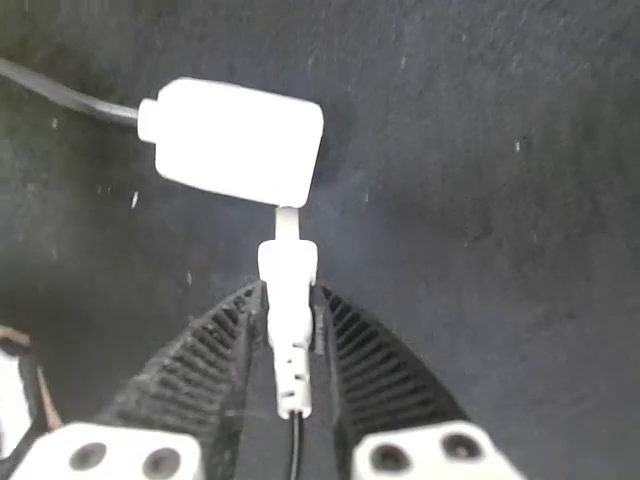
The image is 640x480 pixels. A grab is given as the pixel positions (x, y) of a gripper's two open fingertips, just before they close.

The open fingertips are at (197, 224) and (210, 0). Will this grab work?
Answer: Yes

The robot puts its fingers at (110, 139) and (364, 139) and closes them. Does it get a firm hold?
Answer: Yes

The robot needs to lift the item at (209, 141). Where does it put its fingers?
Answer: [[227, 206], [242, 42]]

